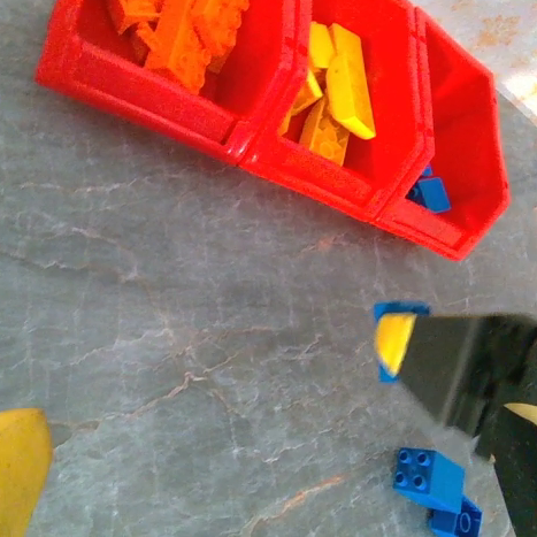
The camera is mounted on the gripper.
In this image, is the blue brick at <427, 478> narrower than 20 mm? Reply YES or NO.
NO
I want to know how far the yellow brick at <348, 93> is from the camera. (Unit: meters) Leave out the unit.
0.333
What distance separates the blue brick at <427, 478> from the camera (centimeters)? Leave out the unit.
31.7
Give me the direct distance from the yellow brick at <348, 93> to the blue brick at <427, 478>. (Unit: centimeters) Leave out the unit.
28.3
